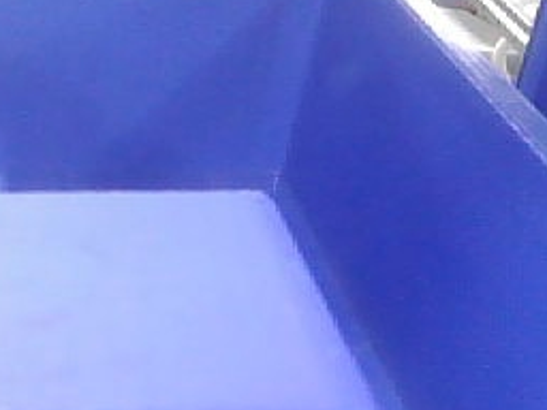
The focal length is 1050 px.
Is the surface at (240, 139) further away from the camera than the surface at (389, 50)? (yes/no) yes
So how far is the surface at (16, 347) from the surface at (513, 97), in centimeters? Leave out the unit. 43.9
Which is at less depth: the surface at (266, 276) or the surface at (513, 97)? surface at (266, 276)
Depth reading at the surface at (357, 223), in centimeters? Leave out the unit. 61.4
How far apart, point to point, are the surface at (389, 50) and the surface at (240, 139), in centimeters? Leave out the unit. 15.3
Okay, the surface at (545, 142) versus the surface at (16, 347): which one's closer to the camera? surface at (16, 347)
